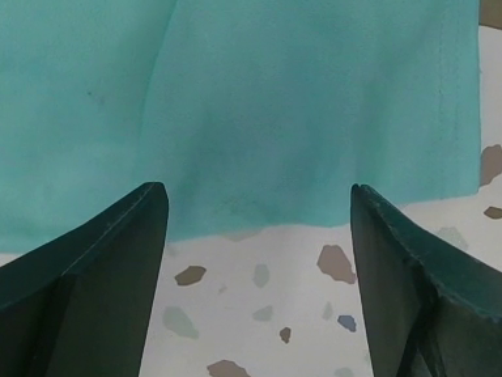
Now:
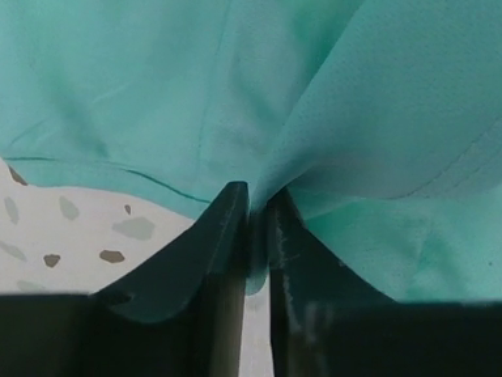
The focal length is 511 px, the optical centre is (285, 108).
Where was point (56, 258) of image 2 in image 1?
out of view
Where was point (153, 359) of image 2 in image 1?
on the gripper
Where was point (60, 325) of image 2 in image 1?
on the gripper
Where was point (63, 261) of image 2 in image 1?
out of view
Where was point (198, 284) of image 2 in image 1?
on the gripper
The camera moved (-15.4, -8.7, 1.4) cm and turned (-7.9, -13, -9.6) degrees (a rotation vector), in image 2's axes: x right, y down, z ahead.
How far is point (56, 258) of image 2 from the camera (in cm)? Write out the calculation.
Match in image 1: out of view, so can't triangulate
Depth by eye: about 25.8 cm
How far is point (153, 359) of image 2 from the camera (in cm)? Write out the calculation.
Match in image 1: it moves with the camera, so can't triangulate
Depth by eye: about 4.8 cm
